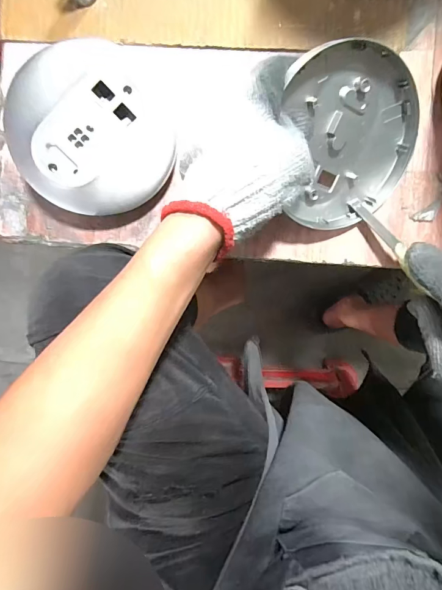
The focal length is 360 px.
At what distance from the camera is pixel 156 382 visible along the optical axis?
0.296 meters

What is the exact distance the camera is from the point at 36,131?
29.3cm

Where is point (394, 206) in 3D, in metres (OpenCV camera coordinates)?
(0.159, -0.081, 0.314)

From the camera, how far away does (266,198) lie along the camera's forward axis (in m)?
0.223

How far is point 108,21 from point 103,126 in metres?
0.121

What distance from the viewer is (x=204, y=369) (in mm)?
339

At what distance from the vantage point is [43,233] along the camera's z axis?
13.76 inches

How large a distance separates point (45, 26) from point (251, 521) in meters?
0.505

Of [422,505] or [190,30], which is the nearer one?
[190,30]

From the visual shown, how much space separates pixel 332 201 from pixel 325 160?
0.036 m

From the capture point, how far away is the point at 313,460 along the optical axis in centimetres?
40.1

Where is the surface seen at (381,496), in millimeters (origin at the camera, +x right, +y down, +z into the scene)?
(173, 215, 388)

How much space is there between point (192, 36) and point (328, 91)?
0.149 m

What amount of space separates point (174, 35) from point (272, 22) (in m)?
0.091

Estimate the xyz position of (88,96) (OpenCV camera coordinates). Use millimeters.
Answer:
(-106, -161, 289)

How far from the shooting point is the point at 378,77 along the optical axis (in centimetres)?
26.7

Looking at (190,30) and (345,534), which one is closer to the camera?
(190,30)

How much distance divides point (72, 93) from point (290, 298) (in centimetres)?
79.6

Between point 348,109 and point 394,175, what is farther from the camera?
point 394,175

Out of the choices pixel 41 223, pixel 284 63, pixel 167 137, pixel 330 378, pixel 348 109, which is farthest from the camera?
pixel 330 378

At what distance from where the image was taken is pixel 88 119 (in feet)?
0.956

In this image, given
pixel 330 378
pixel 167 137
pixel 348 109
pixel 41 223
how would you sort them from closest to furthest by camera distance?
pixel 348 109 < pixel 167 137 < pixel 41 223 < pixel 330 378

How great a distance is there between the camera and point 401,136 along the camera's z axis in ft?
0.952
